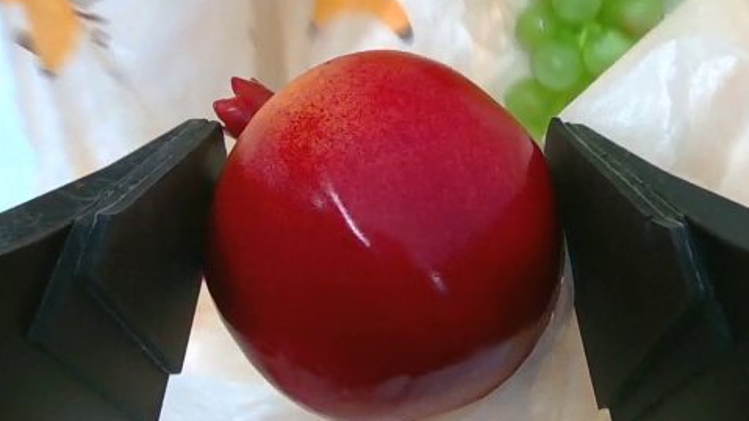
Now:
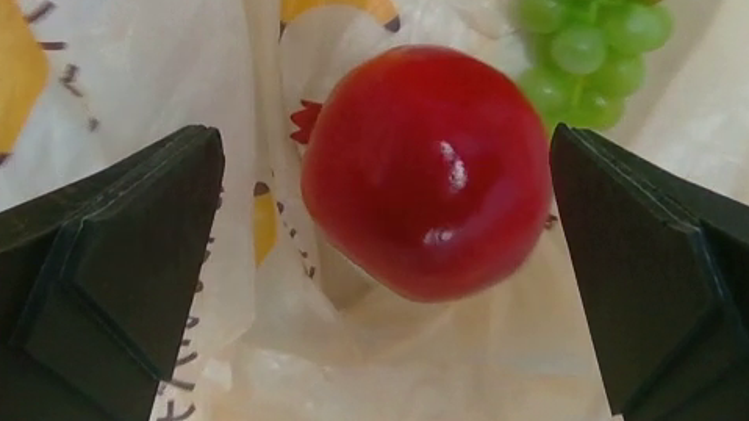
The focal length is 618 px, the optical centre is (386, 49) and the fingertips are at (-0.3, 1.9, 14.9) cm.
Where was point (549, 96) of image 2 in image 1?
[532, 106]
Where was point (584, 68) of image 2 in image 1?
[558, 83]
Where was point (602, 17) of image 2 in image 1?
[587, 38]
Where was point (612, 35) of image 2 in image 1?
[584, 55]
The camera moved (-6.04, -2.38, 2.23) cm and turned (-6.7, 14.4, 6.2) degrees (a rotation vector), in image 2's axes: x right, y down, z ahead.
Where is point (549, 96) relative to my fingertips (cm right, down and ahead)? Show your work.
Match in image 1: (532, 106)
Lens distortion: small
Corrected for the turn = (532, 106) rotated by (6.7, -14.4, -6.2) degrees = (375, 25)
Parallax in x = 375 - 549 = -174 px
Pixels from centre = 375 - 386 = -11 px
Depth = (focal length × move right - pixels from centre × move ahead) / parallax = (618 × (-6.04) - (-11) × 2.23) / (-174) = (-3732.72 - (-24.53)) / (-174) = -3708.19 / (-174) = 21.3 cm
Right of the camera = (x - centre x) × depth / focal length = (549 - 386) × 21.3 / 618 = 5.6 cm
Down from the camera = (y - centre y) × depth / focal length = (96 - 49) × 21.3 / 618 = 1.6 cm
From the fingertips = (right, down, depth) - fingertips = (5.6, 1.6, 21.3) - (-0.3, 1.9, 14.9) = (5.9, -0.3, 6.4) cm
If I closed now, would that point be between the fingertips? no
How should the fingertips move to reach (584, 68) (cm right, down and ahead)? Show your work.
Match in image 1: (558, 83)
Lens distortion: small
Corrected for the turn = (558, 83) rotated by (6.7, -14.4, -6.2) degrees = (397, 1)
Parallax in x = 397 - 584 = -187 px
Pixels from centre = 397 - 386 = 11 px
Depth = (focal length × move right - pixels from centre × move ahead) / parallax = (618 × (-6.04) - 11 × 2.23) / (-187) = (-3732.72 - 24.53) / (-187) = -3757.25 / (-187) = 20.1 cm
Right of the camera = (x - centre x) × depth / focal length = (584 - 386) × 20.1 / 618 = 6.4 cm
Down from the camera = (y - centre y) × depth / focal length = (68 - 49) × 20.1 / 618 = 0.6 cm
From the fingertips = (right, down, depth) - fingertips = (6.4, 0.6, 20.1) - (-0.3, 1.9, 14.9) = (6.7, -1.3, 5.2) cm
If I closed now, would that point be between the fingertips? no
